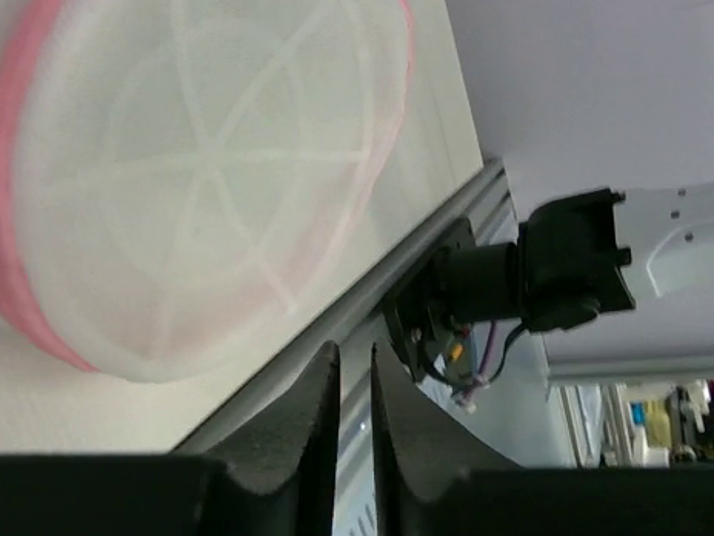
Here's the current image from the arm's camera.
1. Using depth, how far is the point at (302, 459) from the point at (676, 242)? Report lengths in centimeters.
36.2 centimeters.
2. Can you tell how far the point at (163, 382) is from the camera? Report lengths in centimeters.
24.1 centimeters.
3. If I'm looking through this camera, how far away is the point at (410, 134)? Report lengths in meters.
0.503 meters.
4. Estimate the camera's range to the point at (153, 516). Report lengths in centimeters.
3.2 centimeters.
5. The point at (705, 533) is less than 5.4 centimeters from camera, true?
Yep.
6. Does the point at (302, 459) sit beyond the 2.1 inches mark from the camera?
Yep.
